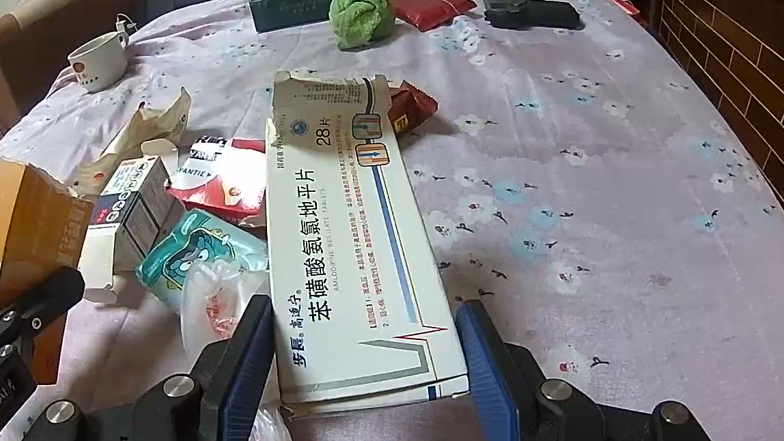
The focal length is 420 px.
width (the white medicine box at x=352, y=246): 0.049 metres.
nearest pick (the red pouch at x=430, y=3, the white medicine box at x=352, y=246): The white medicine box.
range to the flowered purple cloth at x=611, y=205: 0.216 metres.
